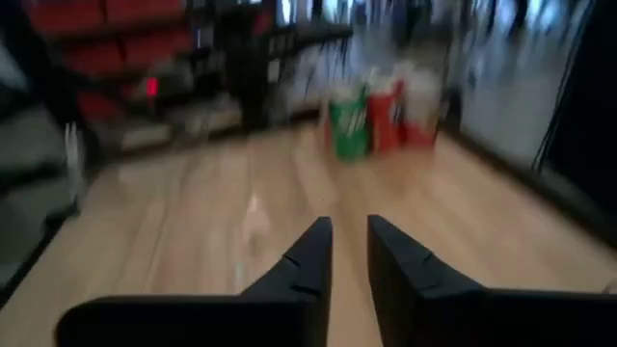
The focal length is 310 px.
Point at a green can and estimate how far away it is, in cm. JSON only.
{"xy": [348, 102], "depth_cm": 51.1}
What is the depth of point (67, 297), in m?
0.398
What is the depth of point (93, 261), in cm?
44.9
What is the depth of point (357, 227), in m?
0.429
